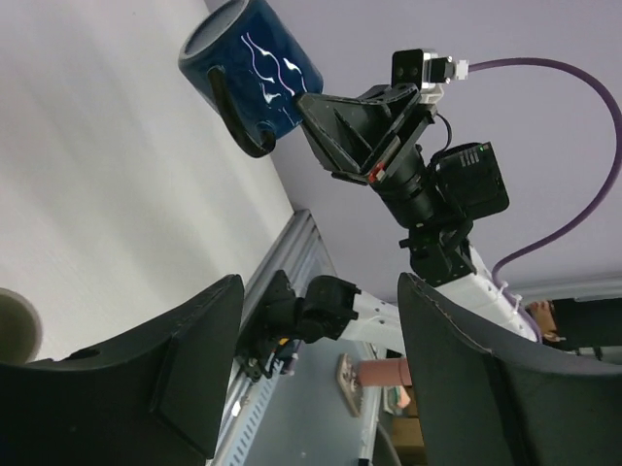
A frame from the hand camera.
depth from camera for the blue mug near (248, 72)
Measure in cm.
Its depth is about 27.6cm.
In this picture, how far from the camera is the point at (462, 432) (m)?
It's roughly 0.081m from the lens.
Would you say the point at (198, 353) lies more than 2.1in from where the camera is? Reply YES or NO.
YES.
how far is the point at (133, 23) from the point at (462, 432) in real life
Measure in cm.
Roughly 55.9cm.
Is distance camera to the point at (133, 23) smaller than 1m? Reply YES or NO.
YES.
